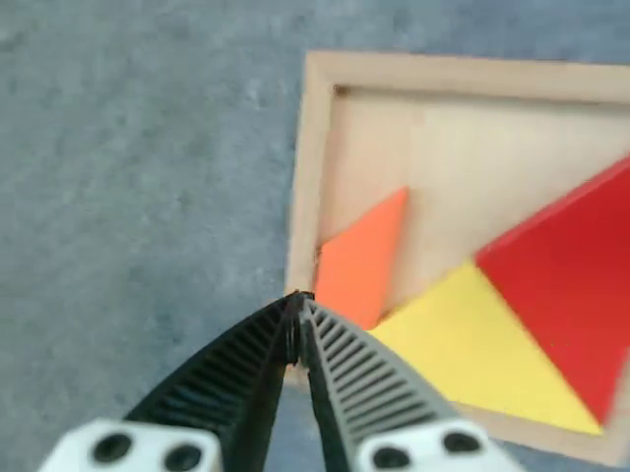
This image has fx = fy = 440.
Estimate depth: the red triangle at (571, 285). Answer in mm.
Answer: Approx. 134 millimetres.
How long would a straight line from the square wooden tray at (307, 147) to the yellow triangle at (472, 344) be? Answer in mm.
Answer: Approx. 88 millimetres.
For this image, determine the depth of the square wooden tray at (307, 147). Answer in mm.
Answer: Approx. 158 millimetres.
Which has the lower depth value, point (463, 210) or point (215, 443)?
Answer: Point (215, 443).
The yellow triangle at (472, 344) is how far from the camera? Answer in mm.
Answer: Approx. 148 millimetres.
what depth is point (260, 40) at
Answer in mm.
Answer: Approx. 156 millimetres.
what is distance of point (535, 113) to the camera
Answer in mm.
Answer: Approx. 133 millimetres.
